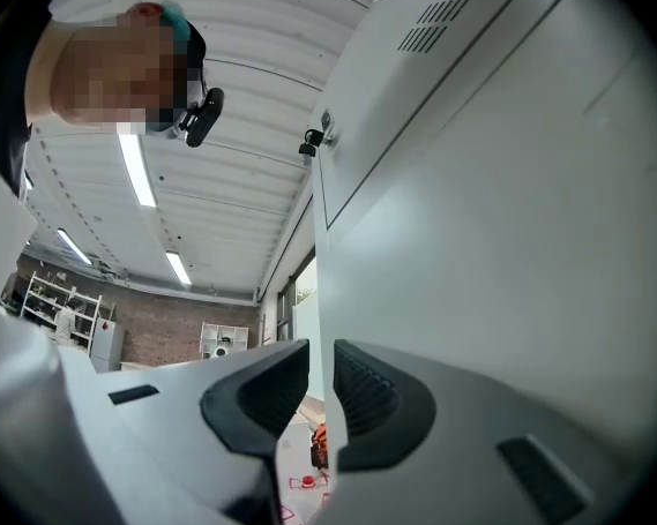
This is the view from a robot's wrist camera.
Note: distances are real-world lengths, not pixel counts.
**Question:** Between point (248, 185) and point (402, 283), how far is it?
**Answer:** ~2.07 m

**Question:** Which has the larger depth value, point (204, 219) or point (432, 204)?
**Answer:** point (204, 219)

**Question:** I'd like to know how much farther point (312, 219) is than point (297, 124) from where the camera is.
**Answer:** ~0.67 m

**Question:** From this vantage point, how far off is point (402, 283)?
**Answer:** ~0.09 m

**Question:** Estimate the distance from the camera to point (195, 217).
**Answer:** ~1.97 m

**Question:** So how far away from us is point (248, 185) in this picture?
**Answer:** ~1.72 m

